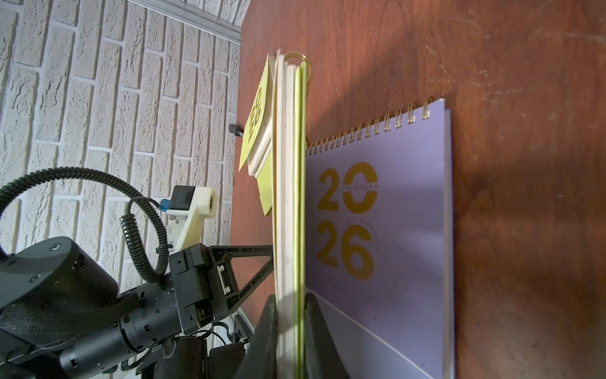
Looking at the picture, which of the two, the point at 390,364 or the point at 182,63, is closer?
the point at 390,364

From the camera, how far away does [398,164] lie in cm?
13.4

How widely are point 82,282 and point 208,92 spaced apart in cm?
59.2

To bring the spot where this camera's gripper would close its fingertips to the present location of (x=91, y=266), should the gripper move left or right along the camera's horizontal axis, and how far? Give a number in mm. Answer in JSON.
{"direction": "left", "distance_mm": 196}

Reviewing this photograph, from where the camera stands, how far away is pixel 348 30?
8.01 inches

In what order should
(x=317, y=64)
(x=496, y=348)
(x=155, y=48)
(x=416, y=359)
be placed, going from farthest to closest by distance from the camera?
(x=155, y=48) > (x=317, y=64) > (x=416, y=359) > (x=496, y=348)

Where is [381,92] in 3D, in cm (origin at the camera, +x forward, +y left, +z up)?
(16.3, -6.7, 6.7)

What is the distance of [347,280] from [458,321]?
70 mm

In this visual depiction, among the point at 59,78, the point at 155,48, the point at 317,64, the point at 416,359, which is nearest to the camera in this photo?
the point at 416,359

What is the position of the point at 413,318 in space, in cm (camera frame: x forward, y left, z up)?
(12.1, -6.9, -7.0)

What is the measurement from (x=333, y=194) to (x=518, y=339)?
12.6 cm

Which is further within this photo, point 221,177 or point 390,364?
point 221,177

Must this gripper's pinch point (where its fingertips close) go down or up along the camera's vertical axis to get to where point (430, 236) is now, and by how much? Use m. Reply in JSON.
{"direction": "up", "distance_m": 0.025}

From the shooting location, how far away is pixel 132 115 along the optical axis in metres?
0.562

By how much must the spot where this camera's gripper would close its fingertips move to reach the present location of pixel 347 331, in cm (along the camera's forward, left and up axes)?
(6.9, -4.1, -5.4)

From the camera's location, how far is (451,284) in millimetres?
109

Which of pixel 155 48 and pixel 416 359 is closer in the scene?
pixel 416 359

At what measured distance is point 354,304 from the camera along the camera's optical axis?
15.9 cm

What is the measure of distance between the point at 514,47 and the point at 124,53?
0.770m

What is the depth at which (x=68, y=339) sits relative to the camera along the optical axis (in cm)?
17.4

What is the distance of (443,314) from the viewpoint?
0.352 feet

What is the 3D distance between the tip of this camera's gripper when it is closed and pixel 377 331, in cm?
8.3

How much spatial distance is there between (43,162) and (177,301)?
1.794 ft

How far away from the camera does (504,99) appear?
10.0 cm

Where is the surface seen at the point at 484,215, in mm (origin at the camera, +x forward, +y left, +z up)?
(103, -93, -13)

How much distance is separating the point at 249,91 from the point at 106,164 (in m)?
0.396

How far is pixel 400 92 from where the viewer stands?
148 millimetres
